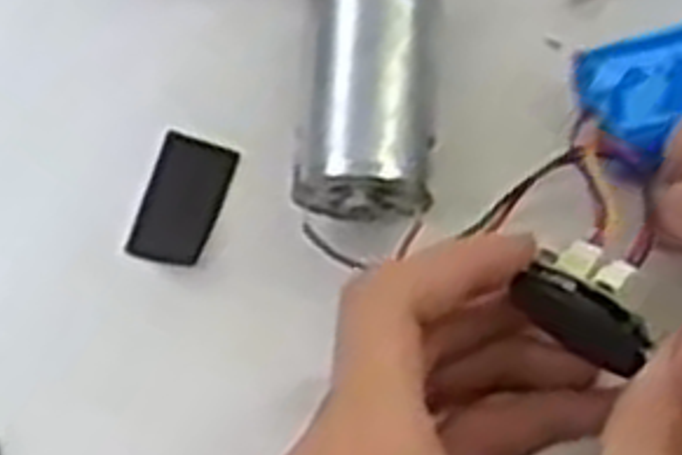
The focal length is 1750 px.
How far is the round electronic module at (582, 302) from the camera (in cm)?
41.2
